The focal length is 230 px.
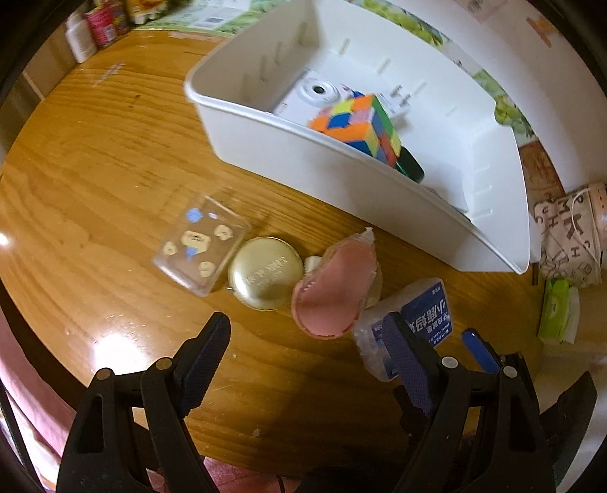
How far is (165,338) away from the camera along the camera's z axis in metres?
0.149

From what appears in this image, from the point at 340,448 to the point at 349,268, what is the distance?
18.2cm

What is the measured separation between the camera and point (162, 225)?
0.525 feet

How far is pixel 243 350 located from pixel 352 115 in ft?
0.617

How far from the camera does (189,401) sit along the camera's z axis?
61mm

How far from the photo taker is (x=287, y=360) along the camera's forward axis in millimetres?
169

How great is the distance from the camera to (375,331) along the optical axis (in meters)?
0.153

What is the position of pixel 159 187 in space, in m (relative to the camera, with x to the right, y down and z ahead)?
(-0.121, -0.055, 0.162)

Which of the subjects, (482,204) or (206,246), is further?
(482,204)

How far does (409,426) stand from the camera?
0.109 m

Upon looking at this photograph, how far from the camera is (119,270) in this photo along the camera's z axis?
14.6 centimetres

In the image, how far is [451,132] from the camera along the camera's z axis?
0.253 m

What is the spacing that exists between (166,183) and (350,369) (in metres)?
0.222

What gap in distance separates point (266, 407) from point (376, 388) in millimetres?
101

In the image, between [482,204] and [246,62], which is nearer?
[246,62]

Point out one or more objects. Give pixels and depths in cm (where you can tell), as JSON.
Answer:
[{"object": "colourful puzzle cube", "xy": [360, 125], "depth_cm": 12.9}, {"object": "patterned bag", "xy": [569, 235]}, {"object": "white bin", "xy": [341, 167], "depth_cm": 12.5}, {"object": "gold round tin", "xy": [265, 277], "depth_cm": 15.7}, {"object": "clear sticker box", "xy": [200, 242]}, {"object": "pink tape dispenser", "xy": [330, 291], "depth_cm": 14.0}]

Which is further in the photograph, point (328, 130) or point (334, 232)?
point (334, 232)

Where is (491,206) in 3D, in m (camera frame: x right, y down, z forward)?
(0.221, -0.056, 0.204)
